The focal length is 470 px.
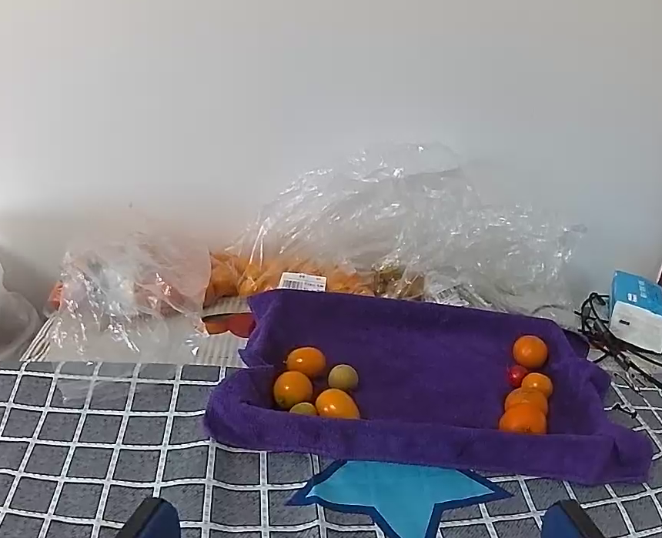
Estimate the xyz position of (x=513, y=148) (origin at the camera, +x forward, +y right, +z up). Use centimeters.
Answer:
(61.8, 24.8, 17.8)

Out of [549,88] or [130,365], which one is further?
[549,88]

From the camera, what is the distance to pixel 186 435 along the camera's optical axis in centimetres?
36.4

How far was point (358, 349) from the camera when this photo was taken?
0.49 meters

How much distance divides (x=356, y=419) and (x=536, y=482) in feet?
0.54

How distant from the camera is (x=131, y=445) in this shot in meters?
0.35

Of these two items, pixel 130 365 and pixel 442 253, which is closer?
pixel 130 365

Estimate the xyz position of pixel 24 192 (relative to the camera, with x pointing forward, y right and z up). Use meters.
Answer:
(0.593, -0.451, 0.139)

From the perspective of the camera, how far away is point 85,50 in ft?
1.73

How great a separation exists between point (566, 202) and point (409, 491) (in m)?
0.52

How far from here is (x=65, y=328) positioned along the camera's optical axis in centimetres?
43.1

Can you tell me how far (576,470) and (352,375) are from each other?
218mm

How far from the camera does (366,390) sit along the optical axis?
429mm

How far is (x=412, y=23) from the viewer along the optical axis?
55.0 centimetres

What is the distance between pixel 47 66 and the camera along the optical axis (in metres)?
0.53

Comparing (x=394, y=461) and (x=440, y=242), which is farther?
(x=440, y=242)

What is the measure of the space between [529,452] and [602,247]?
47.8cm

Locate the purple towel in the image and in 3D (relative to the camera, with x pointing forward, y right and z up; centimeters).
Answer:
(422, 354), at (48.9, 9.7, -8.9)
